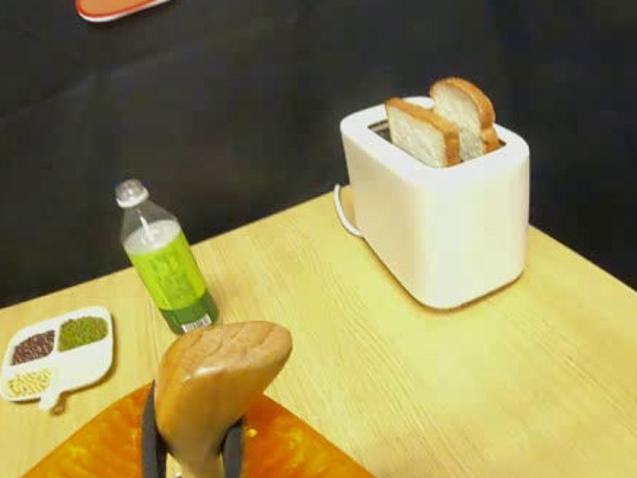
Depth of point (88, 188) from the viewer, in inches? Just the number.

24.7

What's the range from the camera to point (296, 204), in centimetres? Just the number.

77.2

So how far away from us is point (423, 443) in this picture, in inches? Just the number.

13.0

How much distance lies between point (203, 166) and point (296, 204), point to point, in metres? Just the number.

0.176

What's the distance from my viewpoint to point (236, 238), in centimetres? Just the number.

67.7

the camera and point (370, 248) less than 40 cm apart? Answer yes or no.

no

